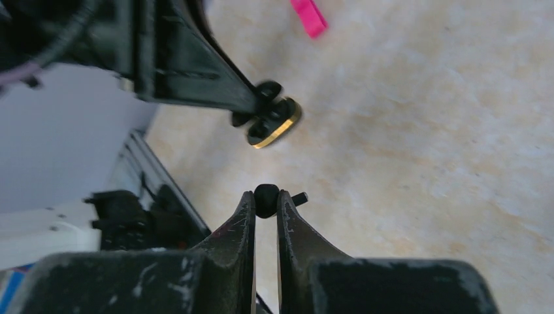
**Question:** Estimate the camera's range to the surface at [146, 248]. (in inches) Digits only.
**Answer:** 16.7

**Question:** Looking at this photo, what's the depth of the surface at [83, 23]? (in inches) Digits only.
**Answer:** 8.2

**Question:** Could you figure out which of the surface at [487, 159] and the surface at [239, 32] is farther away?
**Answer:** surface at [239, 32]

